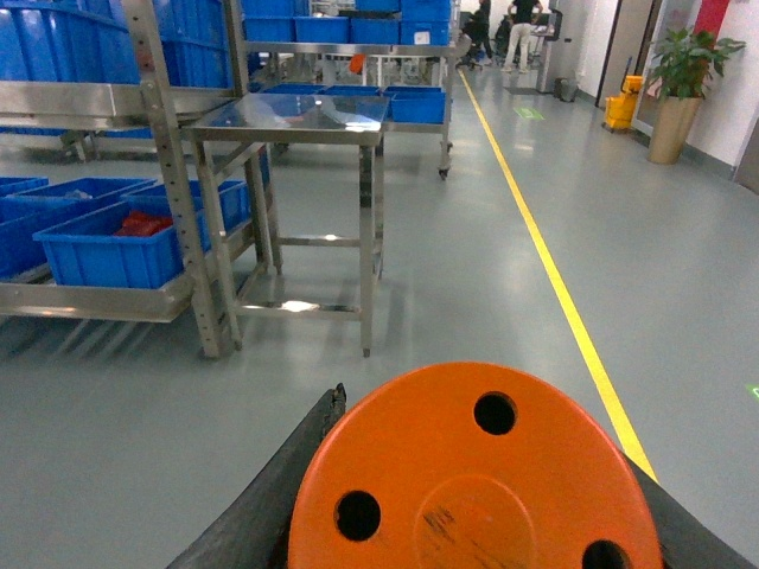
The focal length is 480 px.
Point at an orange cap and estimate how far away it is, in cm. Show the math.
Location: (474, 474)
Edge pixels: (308, 465), (629, 465)
Span in the image = 629 - 308 = 321 px
True span: about 4.6 cm
Depth = focal length * true span / span in the image = 480 * 4.6 / 321 = 6.9 cm
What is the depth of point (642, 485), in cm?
6.8
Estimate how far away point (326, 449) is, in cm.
6.6
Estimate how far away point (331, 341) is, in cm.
178.4
